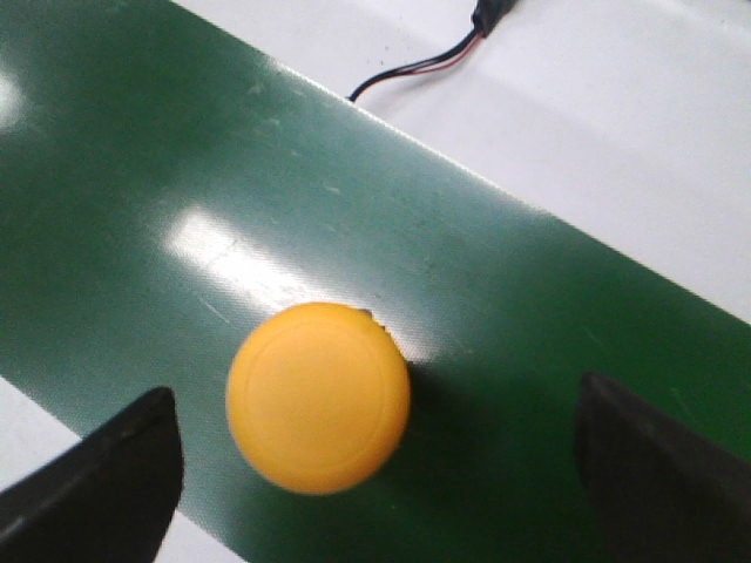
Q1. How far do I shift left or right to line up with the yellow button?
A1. 0.5 in to the left

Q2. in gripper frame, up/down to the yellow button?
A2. 0.3 in up

